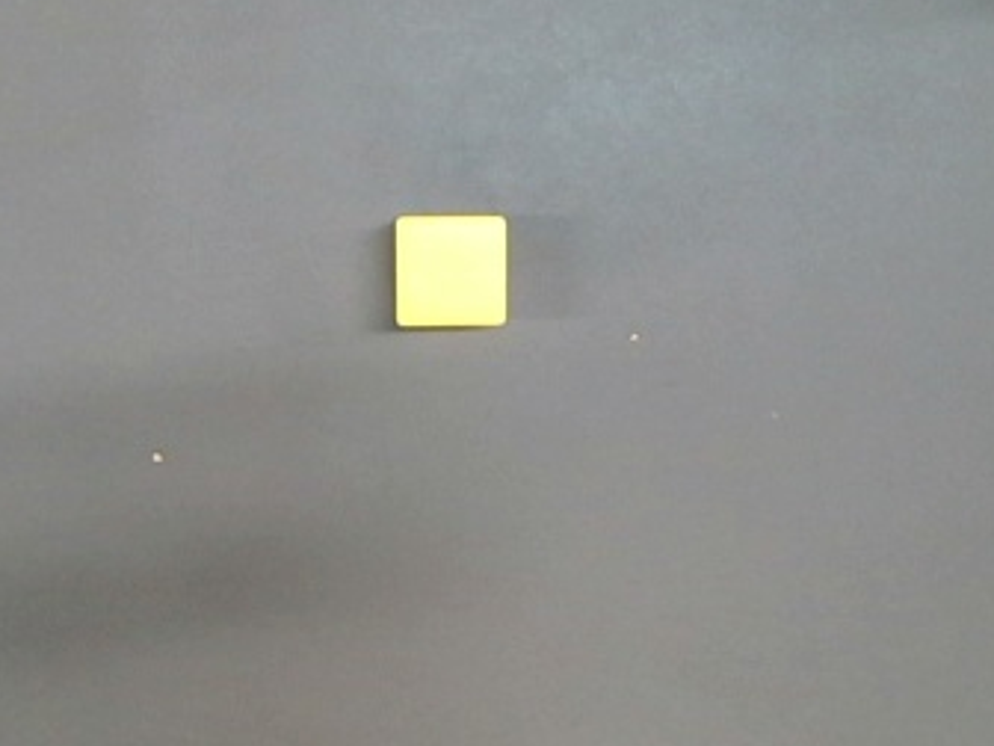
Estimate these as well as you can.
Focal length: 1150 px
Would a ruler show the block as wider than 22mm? Yep.
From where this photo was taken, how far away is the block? Approx. 518mm.
